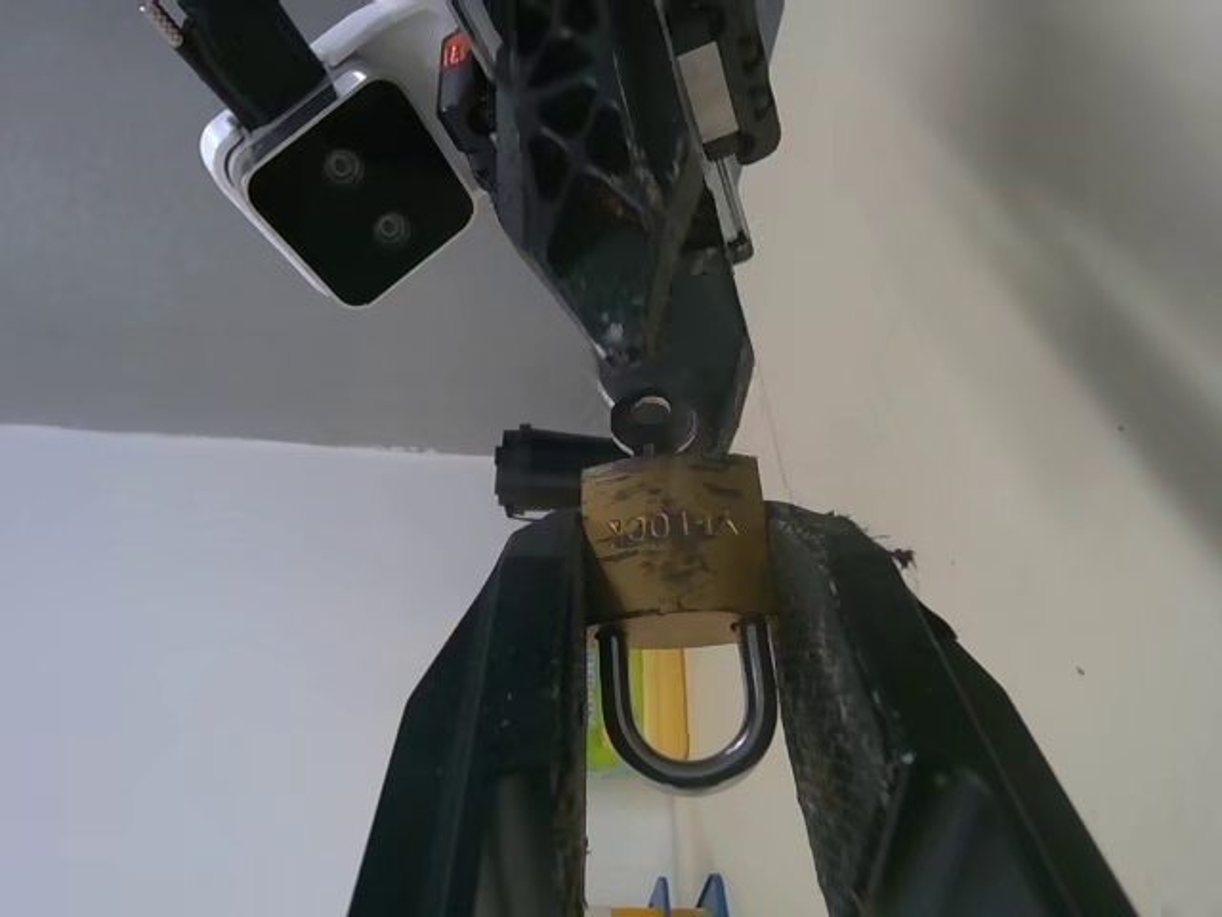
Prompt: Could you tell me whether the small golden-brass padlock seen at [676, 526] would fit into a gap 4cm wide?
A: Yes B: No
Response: A

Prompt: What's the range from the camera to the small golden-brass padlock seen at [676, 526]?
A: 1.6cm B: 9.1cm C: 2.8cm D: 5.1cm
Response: B

